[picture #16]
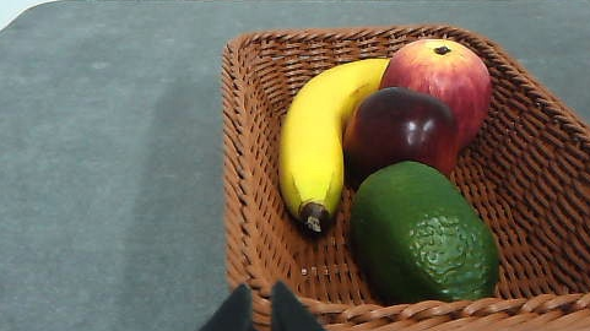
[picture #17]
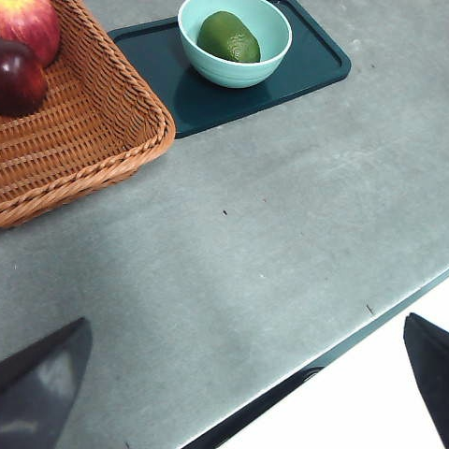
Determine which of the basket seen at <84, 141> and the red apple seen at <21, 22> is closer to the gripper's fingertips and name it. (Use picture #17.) basket
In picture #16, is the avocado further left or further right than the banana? right
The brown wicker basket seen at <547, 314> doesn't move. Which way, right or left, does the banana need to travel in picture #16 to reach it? right
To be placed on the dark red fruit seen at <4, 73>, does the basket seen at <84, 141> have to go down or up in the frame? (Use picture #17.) up
